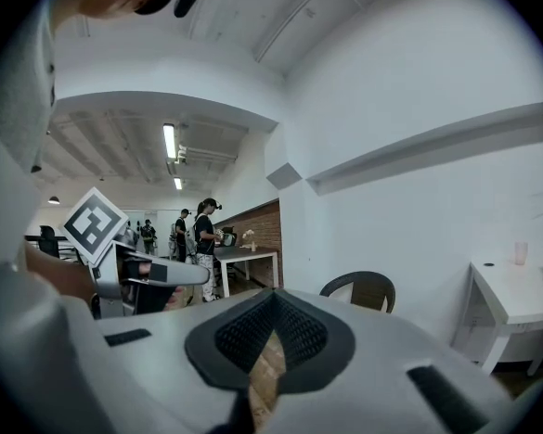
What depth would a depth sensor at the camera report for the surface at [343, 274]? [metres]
0.99
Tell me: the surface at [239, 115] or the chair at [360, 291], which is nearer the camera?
chair at [360, 291]
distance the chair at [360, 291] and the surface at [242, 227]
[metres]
2.60
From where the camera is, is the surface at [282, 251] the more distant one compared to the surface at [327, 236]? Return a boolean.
true
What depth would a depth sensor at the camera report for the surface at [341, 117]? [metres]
0.89
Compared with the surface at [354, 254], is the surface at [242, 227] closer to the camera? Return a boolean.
false
